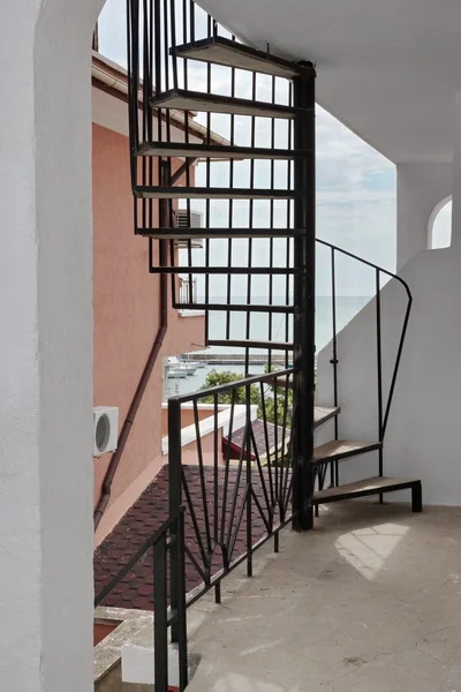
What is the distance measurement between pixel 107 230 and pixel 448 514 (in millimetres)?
3589

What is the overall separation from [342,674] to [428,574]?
1.06 meters

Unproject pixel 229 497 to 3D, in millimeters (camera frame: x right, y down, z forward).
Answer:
(-4, 1158, 5965)

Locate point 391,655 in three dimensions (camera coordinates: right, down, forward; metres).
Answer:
(0.54, 1.04, 2.62)

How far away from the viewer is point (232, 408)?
3.11 meters

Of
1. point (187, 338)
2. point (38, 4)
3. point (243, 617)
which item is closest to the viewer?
point (38, 4)

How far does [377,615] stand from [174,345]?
20.5 ft

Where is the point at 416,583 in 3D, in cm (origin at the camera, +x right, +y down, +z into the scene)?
(79, 101, 332)

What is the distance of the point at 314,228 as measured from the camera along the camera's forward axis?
4.07m

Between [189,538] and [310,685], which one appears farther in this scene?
[189,538]

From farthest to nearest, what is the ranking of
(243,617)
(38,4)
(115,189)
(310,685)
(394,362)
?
(115,189)
(394,362)
(243,617)
(310,685)
(38,4)

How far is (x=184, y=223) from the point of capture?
931 centimetres

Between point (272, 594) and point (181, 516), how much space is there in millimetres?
852

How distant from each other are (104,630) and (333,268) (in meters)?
2.46

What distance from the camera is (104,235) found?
638cm

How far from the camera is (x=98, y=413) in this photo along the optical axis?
17.6 ft

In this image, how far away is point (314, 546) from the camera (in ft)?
12.6

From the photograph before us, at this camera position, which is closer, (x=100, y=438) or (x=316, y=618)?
(x=316, y=618)

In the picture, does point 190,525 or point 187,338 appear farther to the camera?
point 187,338

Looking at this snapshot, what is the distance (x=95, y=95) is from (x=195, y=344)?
4.89 m

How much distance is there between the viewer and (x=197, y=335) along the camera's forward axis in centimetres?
1002

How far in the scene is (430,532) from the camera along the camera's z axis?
13.4 ft

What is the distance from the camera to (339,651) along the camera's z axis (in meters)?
2.65
